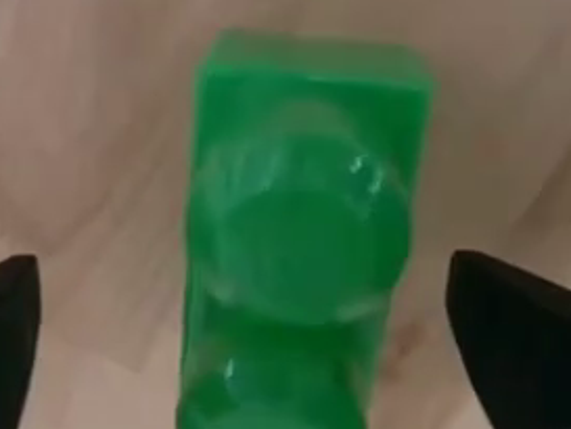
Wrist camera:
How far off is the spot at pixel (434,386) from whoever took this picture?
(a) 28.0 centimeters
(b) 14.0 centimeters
(b)
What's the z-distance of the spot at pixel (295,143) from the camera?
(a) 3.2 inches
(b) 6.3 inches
(a)
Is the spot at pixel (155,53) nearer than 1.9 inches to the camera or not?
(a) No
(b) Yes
(a)
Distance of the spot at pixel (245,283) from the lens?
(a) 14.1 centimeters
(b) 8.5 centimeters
(b)
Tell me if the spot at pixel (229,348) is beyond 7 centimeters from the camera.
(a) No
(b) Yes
(b)
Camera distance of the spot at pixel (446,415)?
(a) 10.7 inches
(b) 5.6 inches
(b)
